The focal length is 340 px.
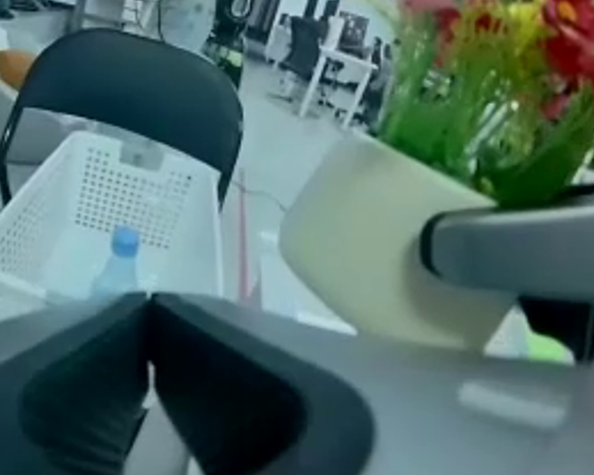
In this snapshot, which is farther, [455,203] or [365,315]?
[365,315]

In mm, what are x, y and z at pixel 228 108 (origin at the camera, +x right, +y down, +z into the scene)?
(-114, -228, 595)

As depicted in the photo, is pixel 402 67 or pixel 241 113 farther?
pixel 241 113

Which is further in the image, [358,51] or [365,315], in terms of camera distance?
[358,51]

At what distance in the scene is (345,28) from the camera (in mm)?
3162

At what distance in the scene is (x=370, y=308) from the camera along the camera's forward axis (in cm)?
16.2

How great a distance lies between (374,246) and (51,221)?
517 mm

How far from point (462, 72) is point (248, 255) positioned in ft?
4.553

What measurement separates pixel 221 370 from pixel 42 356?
0.041 metres

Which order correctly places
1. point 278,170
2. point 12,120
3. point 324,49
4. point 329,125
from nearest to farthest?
point 12,120
point 278,170
point 324,49
point 329,125

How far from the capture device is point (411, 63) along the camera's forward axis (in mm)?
140

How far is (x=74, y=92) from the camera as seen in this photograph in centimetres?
49.7

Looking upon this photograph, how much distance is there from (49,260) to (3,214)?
241 millimetres

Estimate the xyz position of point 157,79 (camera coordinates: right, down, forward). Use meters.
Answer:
(-0.240, -0.282, 0.546)

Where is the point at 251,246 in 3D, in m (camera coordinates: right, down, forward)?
(-0.191, 0.042, 1.542)

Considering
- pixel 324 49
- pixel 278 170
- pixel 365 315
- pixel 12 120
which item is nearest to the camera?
pixel 365 315

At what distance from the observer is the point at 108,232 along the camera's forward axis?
60.7 cm

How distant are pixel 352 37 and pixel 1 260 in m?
3.620

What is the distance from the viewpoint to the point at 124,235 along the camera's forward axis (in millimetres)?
344

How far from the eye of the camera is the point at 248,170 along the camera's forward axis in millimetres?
2097

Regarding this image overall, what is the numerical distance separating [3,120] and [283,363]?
1474mm

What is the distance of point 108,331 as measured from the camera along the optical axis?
0.078 metres

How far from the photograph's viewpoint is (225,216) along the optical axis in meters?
1.624
